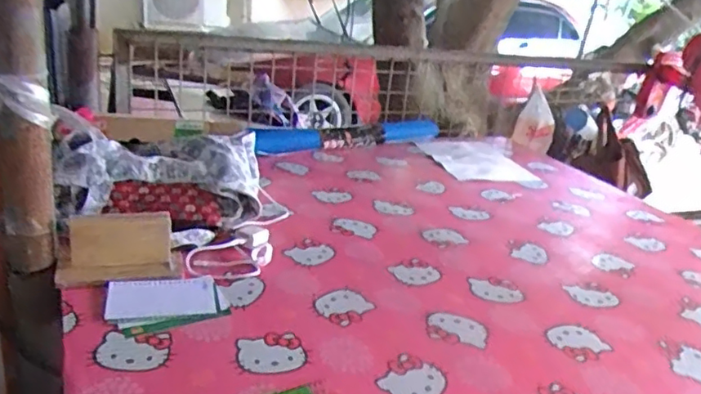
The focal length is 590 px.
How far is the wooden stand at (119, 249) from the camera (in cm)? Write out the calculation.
Opposite edges: (55, 273), (181, 261)
Real span ≈ 17.0 cm
Span in pixels = √((181 − 55)² + (273 − 261)²) = 127 px
Distance = focal length × real span / span in pixels = 590 × 17.0 / 127 = 79.0 cm
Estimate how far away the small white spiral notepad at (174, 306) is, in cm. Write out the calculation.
Opposite edges: (104, 309), (229, 303)
Real span ≈ 15.8 cm
Span in pixels = √((229 − 104)² + (309 − 303)²) = 125 px
Distance = focal length × real span / span in pixels = 590 × 15.8 / 125 = 74.6 cm
